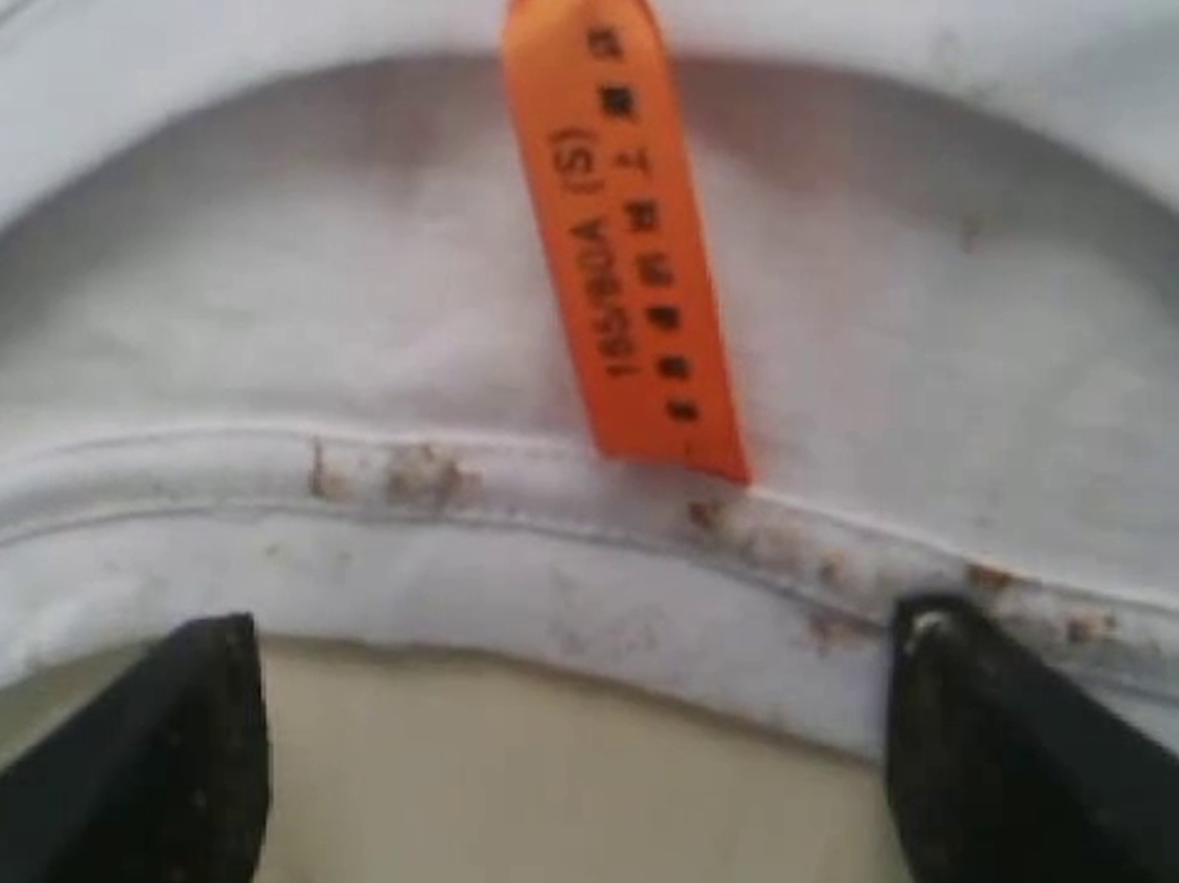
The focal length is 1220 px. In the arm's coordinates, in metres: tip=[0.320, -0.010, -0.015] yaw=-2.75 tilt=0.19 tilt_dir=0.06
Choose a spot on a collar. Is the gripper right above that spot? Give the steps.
Collar: pixel (513, 555)
Spot straight below the gripper: (590, 657)
Gap right in the image ≈ -0.008 m
Gap up in the image ≈ 0.011 m
Image right, in the arm's axes = (cos(yaw), sin(yaw)) = (cos(-2.75), sin(-2.75)) = (-0.924, -0.382)
Image up, in the arm's axes = (-sin(yaw), cos(yaw)) = (0.382, -0.924)
Move = gap right × image right + gap up × image up = -0.008 × (-0.924, -0.382) + 0.011 × (0.382, -0.924) = (0.012, -0.007) m
Target = tip + move = (0.320, -0.010) + (0.012, -0.007) = (0.332, -0.017) m
Distance to move = √(0.012² + (-0.007)²) = 0.014 m
Lined up (within 0.02 m)? 0.014 < 0.02, so yes
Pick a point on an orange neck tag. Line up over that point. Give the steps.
Orange neck tag: pixel (625, 205)
Spot straight below the gripper: (590, 657)
Gap right in the image ≈ 0.004 m
Gap up in the image ≈ 0.049 m
Image right, in the arm's axes = (cos(yaw), sin(yaw)) = (cos(-2.75), sin(-2.75)) = (-0.924, -0.382)
Image up, in the arm's axes = (-sin(yaw), cos(yaw)) = (0.382, -0.924)
Move = gap right × image right + gap up × image up = 0.004 × (-0.924, -0.382) + 0.049 × (0.382, -0.924) = (0.015, -0.047) m
Target = tip + move = (0.320, -0.010) + (0.015, -0.047) = (0.335, -0.057) m
Distance to move = √(0.015² + (-0.047)²) = 0.049 m
Lined up to begin with (within 0.02 m)? 0.049 ≥ 0.02, so no
